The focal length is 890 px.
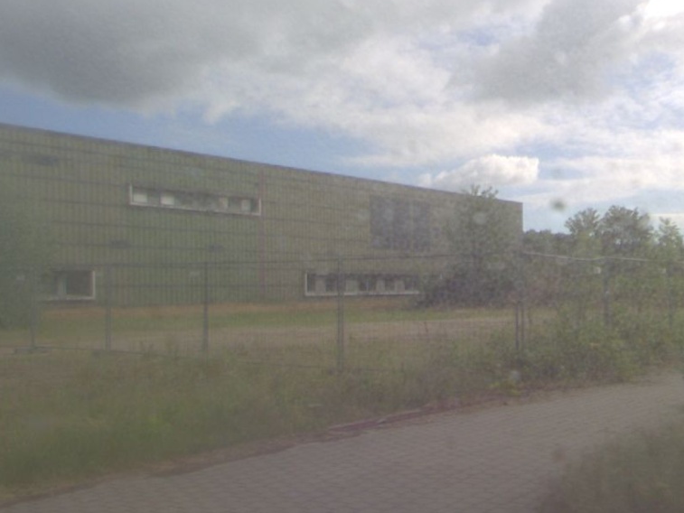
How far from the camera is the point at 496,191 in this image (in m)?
59.6

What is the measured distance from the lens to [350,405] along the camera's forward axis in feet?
33.4

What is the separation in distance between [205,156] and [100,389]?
4928 cm

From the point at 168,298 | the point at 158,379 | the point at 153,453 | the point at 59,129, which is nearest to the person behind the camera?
the point at 153,453

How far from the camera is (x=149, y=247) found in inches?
2308

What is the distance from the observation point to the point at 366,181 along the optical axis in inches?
2945

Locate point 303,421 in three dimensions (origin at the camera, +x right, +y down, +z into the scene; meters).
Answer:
(-0.37, 1.63, 9.23)

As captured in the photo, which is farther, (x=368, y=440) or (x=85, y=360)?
(x=85, y=360)

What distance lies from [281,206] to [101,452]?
196ft

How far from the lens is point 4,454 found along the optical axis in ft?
28.9

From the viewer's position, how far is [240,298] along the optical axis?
64.0 metres

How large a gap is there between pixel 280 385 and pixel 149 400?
171 cm

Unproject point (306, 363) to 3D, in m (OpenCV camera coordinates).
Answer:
(-0.62, 1.98, 17.32)

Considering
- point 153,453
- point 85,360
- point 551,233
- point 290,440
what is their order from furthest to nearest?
1. point 551,233
2. point 85,360
3. point 290,440
4. point 153,453

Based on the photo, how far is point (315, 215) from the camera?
6993cm

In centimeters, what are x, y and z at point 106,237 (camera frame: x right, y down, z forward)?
(-1382, -107, 5631)

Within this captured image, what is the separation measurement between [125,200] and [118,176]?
147cm

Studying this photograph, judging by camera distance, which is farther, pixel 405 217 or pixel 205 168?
pixel 405 217

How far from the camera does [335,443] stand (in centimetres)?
853

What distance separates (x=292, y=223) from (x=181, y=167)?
10.6 m

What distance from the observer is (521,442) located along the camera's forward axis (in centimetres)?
813

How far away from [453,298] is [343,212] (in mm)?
16189

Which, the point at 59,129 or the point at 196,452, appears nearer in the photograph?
the point at 196,452
